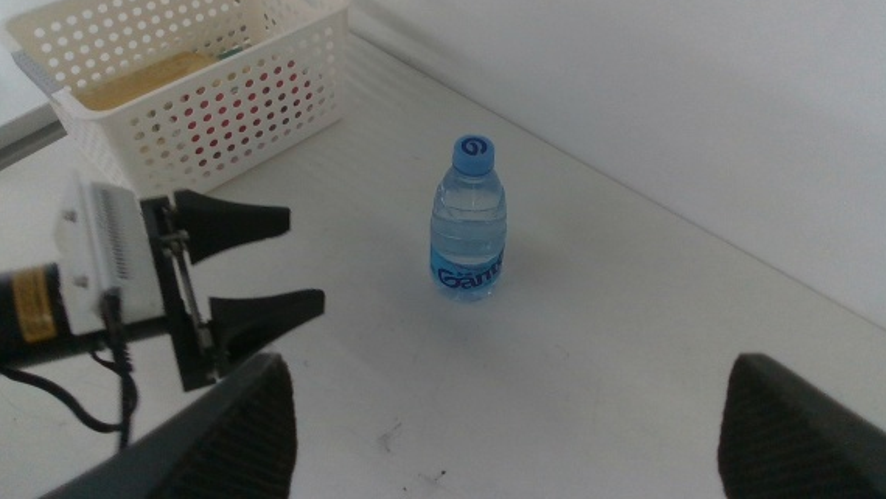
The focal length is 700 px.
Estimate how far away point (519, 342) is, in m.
0.600
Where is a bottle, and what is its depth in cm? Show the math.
Pixel: (468, 204)
Endpoints: (431, 218), (505, 218)
Size in pixels = 505 - 431 = 74 px
Physical size ≈ 6.0 cm
Depth = focal length · physical size / size in pixels = 700 · 6.0 / 74 = 56.8 cm
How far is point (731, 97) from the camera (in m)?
0.600
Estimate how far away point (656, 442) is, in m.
0.549
